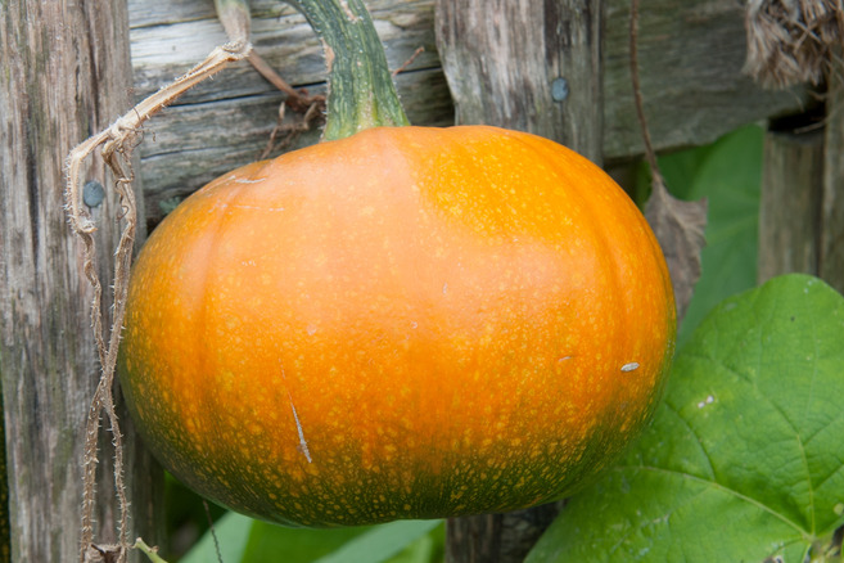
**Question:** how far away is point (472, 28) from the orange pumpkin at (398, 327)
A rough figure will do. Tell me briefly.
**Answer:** About 213 mm, straight-line.

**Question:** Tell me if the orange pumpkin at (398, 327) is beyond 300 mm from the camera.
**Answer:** Yep.

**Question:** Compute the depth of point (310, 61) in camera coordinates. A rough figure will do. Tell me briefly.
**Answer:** The camera is 801 mm from point (310, 61).

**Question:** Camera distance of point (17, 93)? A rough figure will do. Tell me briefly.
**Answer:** Its depth is about 712 mm.

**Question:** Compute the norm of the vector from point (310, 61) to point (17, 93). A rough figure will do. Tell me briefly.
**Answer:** Close to 167 mm.

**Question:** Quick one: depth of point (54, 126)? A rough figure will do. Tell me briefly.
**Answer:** About 717 mm.

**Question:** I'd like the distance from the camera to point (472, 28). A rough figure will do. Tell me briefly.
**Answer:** Close to 782 mm.

